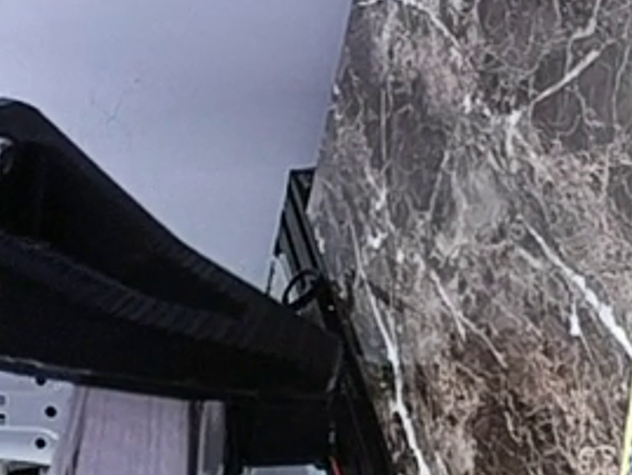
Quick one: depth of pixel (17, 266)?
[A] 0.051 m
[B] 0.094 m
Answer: B
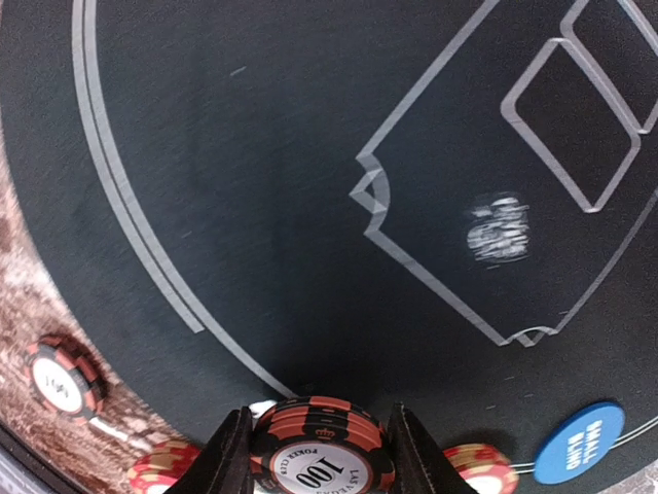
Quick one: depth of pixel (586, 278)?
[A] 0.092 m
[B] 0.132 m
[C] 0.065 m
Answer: A
